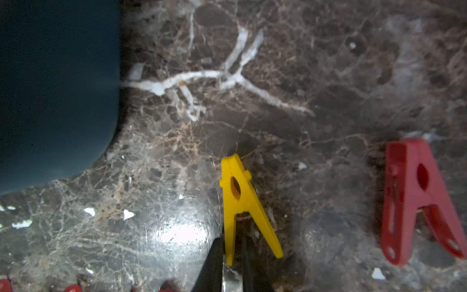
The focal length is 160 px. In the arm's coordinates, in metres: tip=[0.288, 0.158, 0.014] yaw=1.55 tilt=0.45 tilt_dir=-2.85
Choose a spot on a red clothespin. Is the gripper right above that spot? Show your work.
Red clothespin: pixel (414, 197)
Where the gripper would land: (232, 243)
Error right in the picture ≈ 0.084 m
Error up in the picture ≈ 0.032 m
Picture right, in the arm's axes = (cos(yaw), sin(yaw)) = (cos(1.55), sin(1.55)) = (0.021, 1.000)
Picture up, in the arm's axes = (-sin(yaw), cos(yaw)) = (-1.000, 0.021)
Move = error right · picture right + error up · picture up = 0.084 · (0.021, 1.000) + 0.032 · (-1.000, 0.021) = (-0.030, 0.085) m
New position = tip + move = (0.288, 0.158) + (-0.030, 0.085) = (0.258, 0.243) m
Length of the move = √((-0.030)² + 0.085²) = 0.090 m
Lined up (within 0.02 m)? 0.090 ≥ 0.02, so no
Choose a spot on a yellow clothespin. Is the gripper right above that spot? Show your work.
Yellow clothespin: pixel (240, 199)
Where the gripper would land: (232, 243)
Error right in the picture ≈ 0.005 m
Error up in the picture ≈ 0.027 m
Picture right, in the arm's axes = (cos(yaw), sin(yaw)) = (cos(1.55), sin(1.55)) = (0.021, 1.000)
Picture up, in the arm's axes = (-sin(yaw), cos(yaw)) = (-1.000, 0.021)
Move = error right · picture right + error up · picture up = 0.005 · (0.021, 1.000) + 0.027 · (-1.000, 0.021) = (-0.027, 0.006) m
New position = tip + move = (0.288, 0.158) + (-0.027, 0.006) = (0.261, 0.164) m
Length of the move = √((-0.027)² + 0.006²) = 0.028 m
Lined up (within 0.02 m)? 0.028 ≥ 0.02, so no
